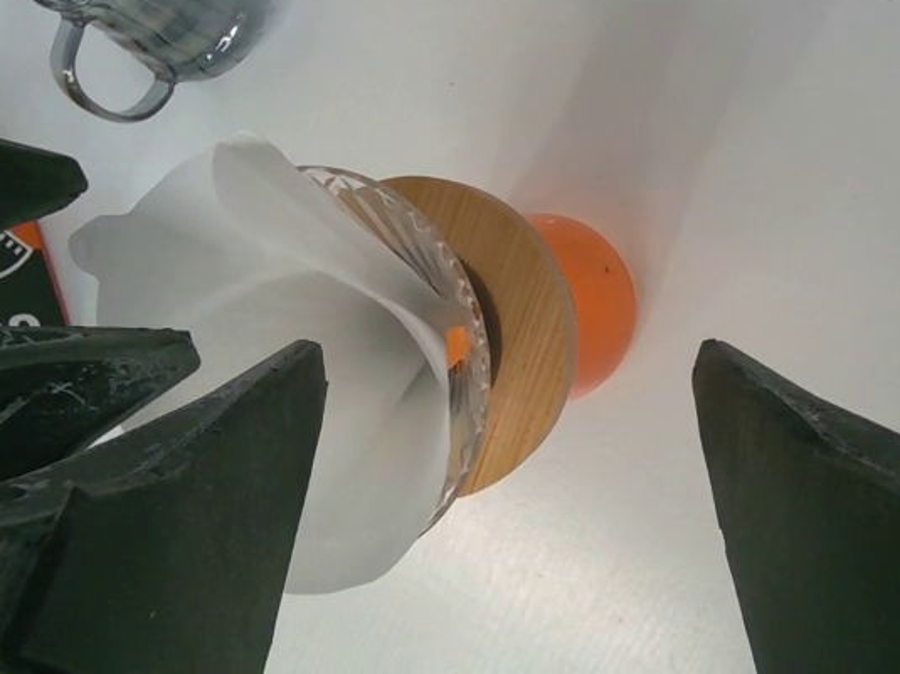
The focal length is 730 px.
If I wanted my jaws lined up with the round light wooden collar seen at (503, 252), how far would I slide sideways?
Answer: Left 0.1 inches.
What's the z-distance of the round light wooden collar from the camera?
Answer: 8.3 inches.
